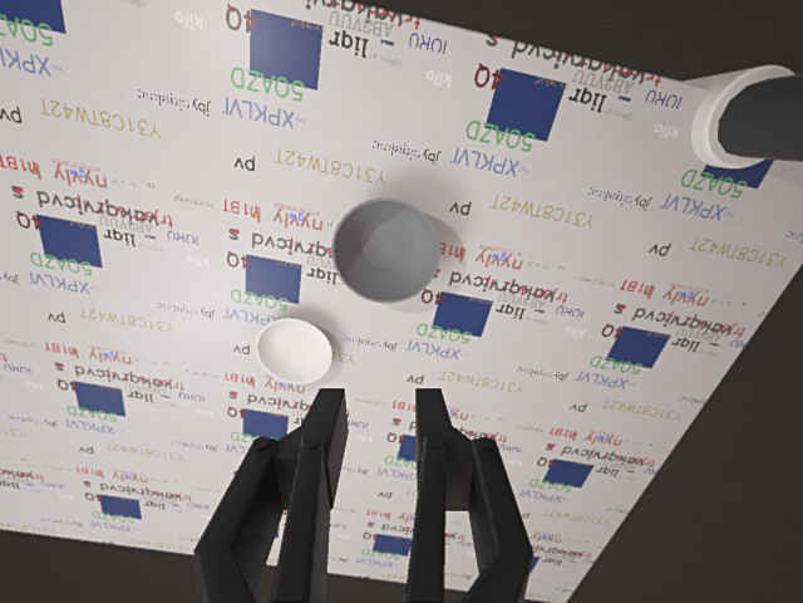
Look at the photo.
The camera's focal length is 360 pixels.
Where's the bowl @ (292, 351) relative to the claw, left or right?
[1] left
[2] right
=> 1
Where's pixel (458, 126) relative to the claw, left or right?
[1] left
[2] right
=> 2
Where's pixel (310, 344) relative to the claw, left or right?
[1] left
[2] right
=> 1
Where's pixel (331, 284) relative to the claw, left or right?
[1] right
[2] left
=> 2
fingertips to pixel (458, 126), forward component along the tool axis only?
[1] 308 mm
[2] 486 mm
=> 1
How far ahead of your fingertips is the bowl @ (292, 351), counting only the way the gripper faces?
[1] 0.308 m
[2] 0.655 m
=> 1
